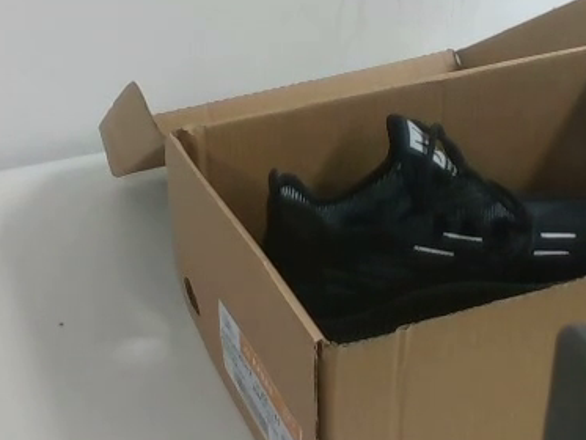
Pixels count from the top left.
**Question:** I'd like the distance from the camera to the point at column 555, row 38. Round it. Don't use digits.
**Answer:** Seventy centimetres.

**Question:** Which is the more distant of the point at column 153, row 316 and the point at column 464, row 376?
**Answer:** The point at column 153, row 316.

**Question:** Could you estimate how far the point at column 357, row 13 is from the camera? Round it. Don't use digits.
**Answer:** Eighty centimetres.

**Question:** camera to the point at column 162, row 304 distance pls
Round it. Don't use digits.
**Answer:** Sixty-one centimetres.

